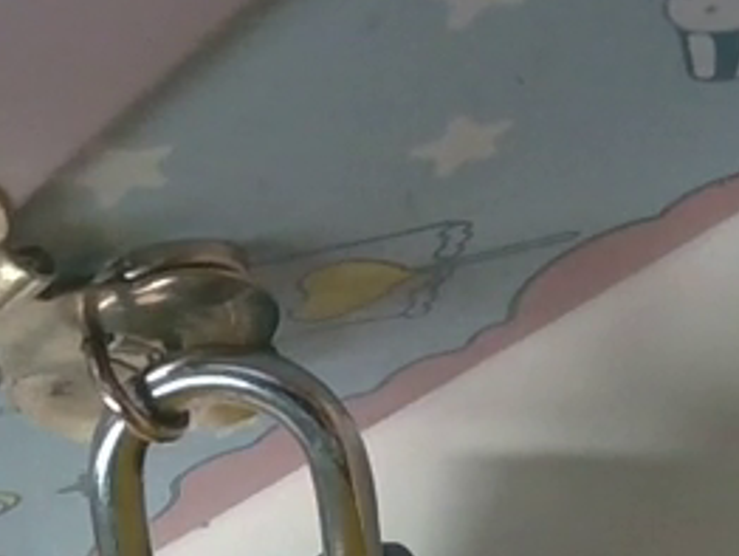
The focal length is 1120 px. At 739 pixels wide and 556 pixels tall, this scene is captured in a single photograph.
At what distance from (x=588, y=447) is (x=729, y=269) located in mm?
20

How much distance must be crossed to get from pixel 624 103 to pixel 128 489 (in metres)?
0.045

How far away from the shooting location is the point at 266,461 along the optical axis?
118mm

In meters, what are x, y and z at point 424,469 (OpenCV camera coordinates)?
(0.006, 0.020, 0.113)

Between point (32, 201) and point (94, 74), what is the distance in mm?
12

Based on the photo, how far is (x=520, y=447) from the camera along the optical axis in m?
0.107

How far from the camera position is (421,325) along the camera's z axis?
0.099 metres

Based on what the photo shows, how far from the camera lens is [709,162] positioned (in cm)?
9.0

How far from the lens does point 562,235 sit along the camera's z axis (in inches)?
3.65

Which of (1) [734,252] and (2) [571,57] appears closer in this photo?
(2) [571,57]

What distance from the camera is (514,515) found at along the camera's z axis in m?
0.106

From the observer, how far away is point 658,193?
0.300ft

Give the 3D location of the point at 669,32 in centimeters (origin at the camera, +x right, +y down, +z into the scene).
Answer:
(1.9, -1.6, 7.2)

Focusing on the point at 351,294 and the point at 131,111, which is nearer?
the point at 131,111

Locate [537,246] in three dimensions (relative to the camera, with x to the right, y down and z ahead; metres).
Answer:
(0.014, -0.002, 0.093)

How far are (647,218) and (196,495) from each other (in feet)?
0.189

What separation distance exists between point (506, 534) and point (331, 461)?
0.034 m

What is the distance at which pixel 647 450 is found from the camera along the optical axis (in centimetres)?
9.9

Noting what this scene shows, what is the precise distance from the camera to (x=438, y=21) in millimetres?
64

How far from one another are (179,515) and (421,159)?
6.5cm
